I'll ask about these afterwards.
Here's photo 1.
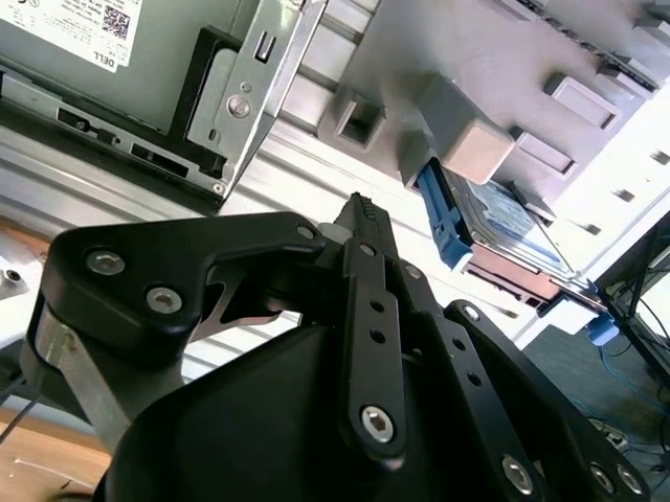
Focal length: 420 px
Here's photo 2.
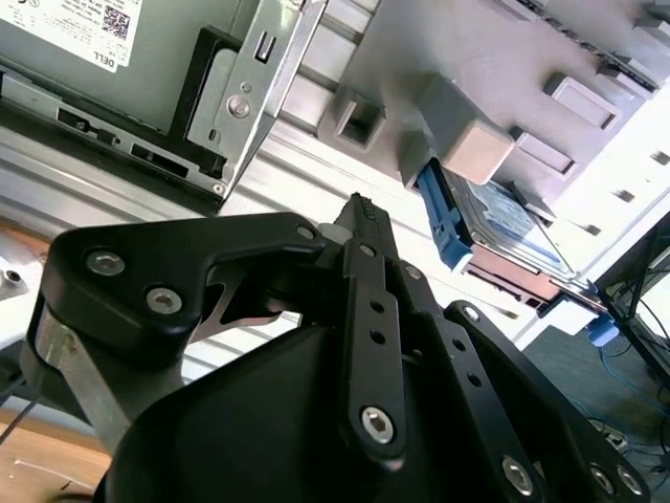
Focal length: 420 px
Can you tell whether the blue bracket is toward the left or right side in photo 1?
right
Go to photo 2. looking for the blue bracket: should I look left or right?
right
